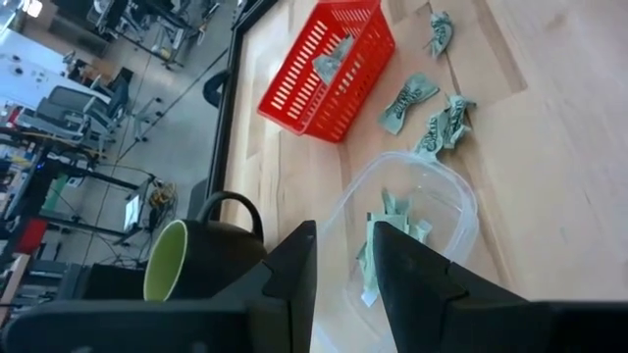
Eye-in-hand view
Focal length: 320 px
### how much to move the arm left or right and up or down so it lines up with the dark green mug located at column 206, row 251
Use millimetres.
left 111, down 105

### depth of the red basket located at column 337, row 101
Use millimetres. Digits only.
316

### From the camera's perspective on the wrist, up or down to point at the red basket located at column 337, row 101?
up

### Tell me the distance from the camera to the dark green mug located at column 206, row 251. Use millimetres. Digits only.
290

